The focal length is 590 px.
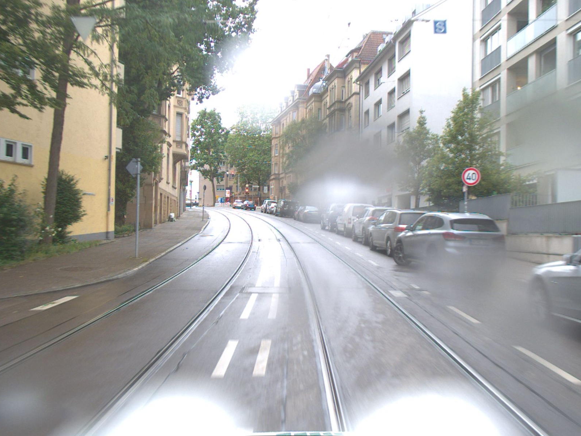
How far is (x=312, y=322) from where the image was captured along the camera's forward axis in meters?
8.17

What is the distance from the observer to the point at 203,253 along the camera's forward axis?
814 inches

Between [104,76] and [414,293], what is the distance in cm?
1485

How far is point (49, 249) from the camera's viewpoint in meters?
18.4

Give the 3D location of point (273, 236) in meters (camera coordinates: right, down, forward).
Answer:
(-0.91, 0.92, 30.95)

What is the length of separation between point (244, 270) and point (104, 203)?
1247 cm

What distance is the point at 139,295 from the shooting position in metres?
10.7

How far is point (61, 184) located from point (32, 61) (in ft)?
25.2

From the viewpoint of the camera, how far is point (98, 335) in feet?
24.0

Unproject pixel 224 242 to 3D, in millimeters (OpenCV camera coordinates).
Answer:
(-2970, 1042, 26659)

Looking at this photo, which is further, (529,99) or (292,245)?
(529,99)

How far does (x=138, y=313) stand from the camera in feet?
29.4

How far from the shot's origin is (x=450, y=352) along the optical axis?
258 inches

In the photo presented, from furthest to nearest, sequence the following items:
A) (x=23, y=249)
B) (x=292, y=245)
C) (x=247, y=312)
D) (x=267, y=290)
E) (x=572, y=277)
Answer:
(x=292, y=245), (x=23, y=249), (x=267, y=290), (x=247, y=312), (x=572, y=277)

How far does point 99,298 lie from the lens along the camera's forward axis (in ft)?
33.9

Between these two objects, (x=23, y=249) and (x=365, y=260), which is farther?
(x=365, y=260)

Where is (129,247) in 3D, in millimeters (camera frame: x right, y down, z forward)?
(-6089, 1053, 22211)

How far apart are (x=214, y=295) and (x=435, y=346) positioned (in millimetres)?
5033

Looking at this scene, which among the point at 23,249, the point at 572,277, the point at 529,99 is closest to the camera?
the point at 572,277

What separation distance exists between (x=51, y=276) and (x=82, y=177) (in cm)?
1150

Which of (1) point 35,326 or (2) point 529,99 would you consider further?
(2) point 529,99

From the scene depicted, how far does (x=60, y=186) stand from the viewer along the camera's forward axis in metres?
20.8

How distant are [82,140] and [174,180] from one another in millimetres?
25815
